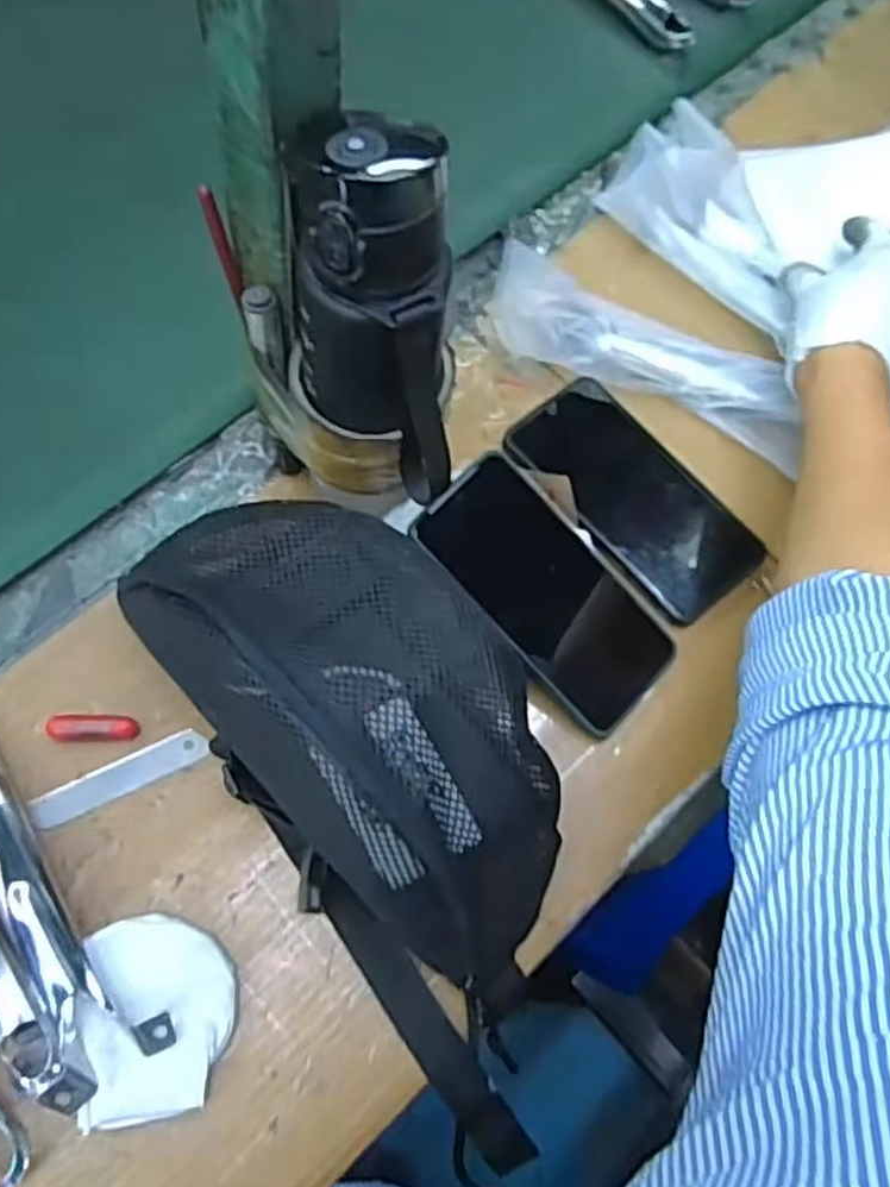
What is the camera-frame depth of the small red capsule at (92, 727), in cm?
46.9
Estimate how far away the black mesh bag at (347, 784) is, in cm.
43.2
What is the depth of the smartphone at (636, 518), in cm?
53.6
